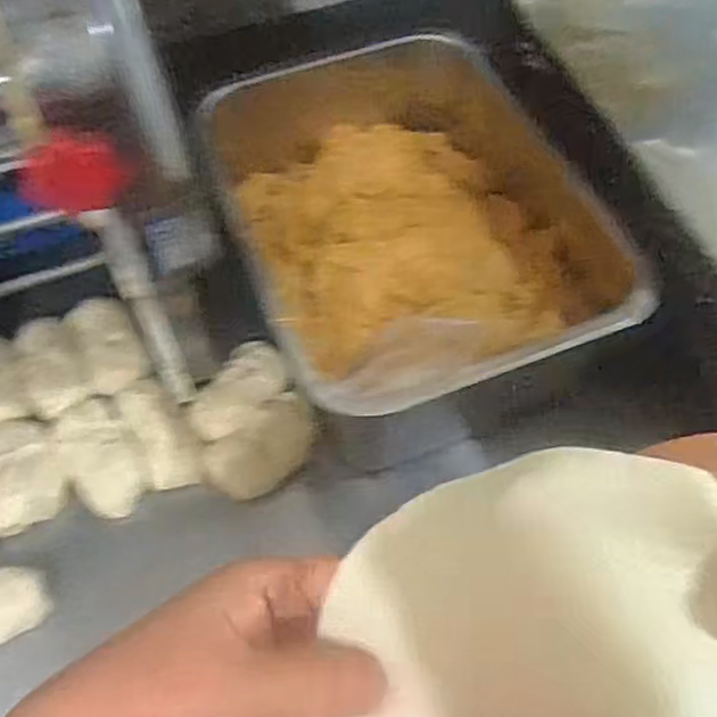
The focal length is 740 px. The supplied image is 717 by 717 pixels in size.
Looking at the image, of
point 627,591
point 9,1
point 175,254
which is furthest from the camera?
point 175,254

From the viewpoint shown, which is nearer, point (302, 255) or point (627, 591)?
point (627, 591)

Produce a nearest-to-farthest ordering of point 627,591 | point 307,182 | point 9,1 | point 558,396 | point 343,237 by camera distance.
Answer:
1. point 627,591
2. point 9,1
3. point 558,396
4. point 343,237
5. point 307,182

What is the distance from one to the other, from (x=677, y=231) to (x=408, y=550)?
353 millimetres

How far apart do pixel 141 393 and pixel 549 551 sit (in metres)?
0.48

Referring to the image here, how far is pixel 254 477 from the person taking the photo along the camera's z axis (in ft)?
1.92

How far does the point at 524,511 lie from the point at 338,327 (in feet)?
1.28

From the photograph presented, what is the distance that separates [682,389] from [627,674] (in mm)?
357

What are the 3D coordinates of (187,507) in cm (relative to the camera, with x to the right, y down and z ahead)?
(-13.7, 11.8, 59.3)

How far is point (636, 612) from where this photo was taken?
0.18 m

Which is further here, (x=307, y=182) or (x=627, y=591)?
(x=307, y=182)

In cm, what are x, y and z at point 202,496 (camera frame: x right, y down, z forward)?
(-12.4, 11.0, 59.0)

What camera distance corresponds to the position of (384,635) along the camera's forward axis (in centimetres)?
24.0

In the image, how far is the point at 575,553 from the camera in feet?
0.62

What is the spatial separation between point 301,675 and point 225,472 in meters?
0.33

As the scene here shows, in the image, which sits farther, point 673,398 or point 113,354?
point 113,354

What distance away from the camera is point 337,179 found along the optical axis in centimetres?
68.8

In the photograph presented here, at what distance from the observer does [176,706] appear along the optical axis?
263 mm

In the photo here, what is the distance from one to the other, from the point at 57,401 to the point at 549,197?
446 mm

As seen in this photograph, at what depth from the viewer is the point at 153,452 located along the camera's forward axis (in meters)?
0.58

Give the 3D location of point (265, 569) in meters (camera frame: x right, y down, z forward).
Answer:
(-0.034, 0.078, 0.274)

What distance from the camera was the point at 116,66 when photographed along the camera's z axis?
379 mm

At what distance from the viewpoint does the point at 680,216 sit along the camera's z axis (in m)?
0.49
